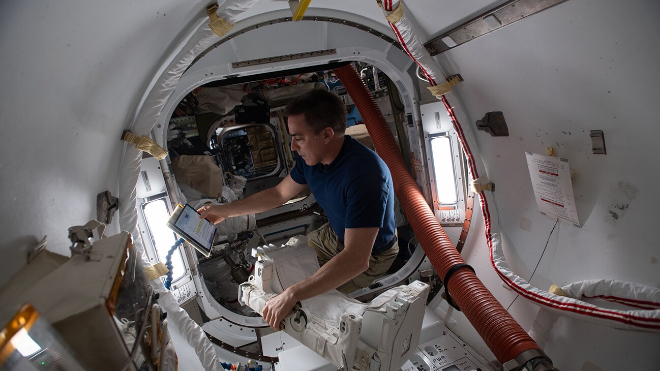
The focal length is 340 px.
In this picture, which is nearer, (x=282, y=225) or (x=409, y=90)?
(x=409, y=90)

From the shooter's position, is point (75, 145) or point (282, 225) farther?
point (282, 225)

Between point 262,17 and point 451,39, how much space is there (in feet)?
4.75

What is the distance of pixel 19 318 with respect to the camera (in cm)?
72

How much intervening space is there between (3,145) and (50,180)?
32cm

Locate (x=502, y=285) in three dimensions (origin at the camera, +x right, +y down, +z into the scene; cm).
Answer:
(141, 82, 276)

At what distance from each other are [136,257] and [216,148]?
16.3ft

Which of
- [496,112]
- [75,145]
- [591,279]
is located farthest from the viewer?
[496,112]

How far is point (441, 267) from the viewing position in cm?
305

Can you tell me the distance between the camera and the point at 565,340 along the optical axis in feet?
7.13

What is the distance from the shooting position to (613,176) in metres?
1.72

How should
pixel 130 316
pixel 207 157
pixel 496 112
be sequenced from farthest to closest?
pixel 207 157 → pixel 496 112 → pixel 130 316

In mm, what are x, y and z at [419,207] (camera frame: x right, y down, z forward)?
(907, 225, 3432)

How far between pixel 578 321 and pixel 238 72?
9.87 ft

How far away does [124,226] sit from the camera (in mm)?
1919

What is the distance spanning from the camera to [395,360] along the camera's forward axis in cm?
204

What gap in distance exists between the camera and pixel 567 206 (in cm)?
204

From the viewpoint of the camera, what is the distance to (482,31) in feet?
6.63

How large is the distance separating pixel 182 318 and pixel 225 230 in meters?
2.08

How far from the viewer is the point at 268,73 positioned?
12.1 ft

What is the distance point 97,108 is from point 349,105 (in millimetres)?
4954

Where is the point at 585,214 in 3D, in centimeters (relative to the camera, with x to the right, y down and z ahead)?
(148, 17, 196)

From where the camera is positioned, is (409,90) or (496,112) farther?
(409,90)
